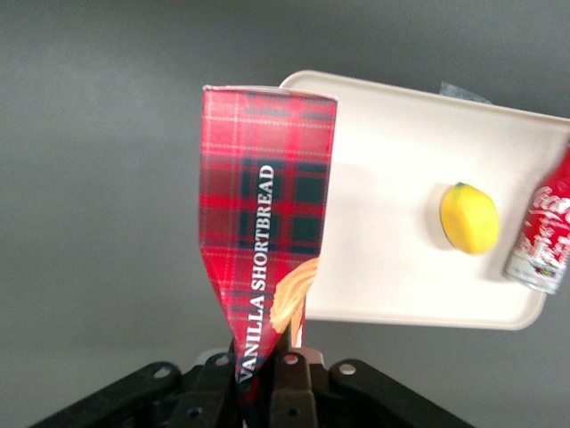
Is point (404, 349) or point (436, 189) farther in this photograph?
point (404, 349)

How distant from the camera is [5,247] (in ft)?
1.14

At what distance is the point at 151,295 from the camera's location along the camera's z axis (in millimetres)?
379

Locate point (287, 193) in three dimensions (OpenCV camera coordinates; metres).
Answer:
(0.000, -0.008, 0.106)

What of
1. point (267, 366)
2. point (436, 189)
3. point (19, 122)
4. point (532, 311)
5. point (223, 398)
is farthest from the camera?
point (532, 311)

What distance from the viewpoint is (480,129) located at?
39.4cm

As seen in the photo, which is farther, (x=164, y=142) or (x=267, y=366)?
(x=164, y=142)

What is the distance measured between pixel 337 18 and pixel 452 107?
15.9cm

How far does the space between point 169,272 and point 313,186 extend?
12.24 inches

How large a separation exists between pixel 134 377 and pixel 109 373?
348mm

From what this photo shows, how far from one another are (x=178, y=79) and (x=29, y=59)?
0.433 ft

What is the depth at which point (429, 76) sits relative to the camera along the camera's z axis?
37.4 centimetres

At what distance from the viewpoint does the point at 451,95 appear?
15.03 inches

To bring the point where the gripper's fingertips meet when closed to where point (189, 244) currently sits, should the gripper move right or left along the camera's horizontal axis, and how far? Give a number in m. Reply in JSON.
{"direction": "left", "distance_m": 0.094}

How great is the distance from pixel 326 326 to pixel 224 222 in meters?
0.34

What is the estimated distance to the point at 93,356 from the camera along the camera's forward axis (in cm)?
38.3

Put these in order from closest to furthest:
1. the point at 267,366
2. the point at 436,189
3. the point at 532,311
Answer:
the point at 267,366
the point at 436,189
the point at 532,311

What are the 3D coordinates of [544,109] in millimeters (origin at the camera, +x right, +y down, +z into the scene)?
(300, -128, 401)

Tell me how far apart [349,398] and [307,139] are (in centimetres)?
7.7

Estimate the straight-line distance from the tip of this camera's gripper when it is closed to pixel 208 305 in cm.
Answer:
24.5

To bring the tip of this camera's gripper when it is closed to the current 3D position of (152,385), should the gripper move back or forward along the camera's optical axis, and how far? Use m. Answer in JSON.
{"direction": "back", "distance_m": 0.062}

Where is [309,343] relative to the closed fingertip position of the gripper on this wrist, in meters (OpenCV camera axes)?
(0.039, 0.099, 0.255)

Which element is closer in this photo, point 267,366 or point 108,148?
point 267,366

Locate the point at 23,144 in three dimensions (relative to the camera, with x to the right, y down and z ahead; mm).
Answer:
(-254, -71, 330)

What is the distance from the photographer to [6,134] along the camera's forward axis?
12.84 inches

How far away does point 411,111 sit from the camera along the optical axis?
37.8 cm

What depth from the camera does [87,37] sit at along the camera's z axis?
319mm
